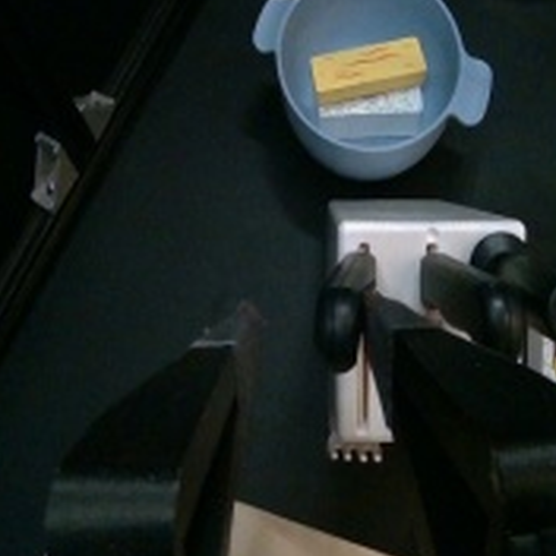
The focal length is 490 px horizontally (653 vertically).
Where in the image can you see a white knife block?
[371,368]

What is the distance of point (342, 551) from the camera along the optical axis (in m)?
0.175

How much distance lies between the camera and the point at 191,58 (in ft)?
1.281

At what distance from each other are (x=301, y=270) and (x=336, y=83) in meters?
0.096

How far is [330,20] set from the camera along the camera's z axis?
13.79 inches

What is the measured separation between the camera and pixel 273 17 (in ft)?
1.089

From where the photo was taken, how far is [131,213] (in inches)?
13.86

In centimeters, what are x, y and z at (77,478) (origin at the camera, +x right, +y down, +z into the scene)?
(-3.0, 2.2, 7.4)

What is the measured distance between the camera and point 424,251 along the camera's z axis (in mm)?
188

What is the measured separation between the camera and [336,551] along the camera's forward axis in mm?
176

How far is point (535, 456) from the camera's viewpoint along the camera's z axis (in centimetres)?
7.3

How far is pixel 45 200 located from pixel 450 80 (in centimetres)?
28.0

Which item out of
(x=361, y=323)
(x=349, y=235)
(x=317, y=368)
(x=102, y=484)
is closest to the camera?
(x=102, y=484)

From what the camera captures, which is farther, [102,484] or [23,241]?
[23,241]

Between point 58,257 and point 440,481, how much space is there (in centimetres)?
30.6

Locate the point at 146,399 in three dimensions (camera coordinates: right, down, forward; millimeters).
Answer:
(-25, 17, 94)

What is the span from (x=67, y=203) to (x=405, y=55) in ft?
0.809

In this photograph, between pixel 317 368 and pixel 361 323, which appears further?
pixel 317 368
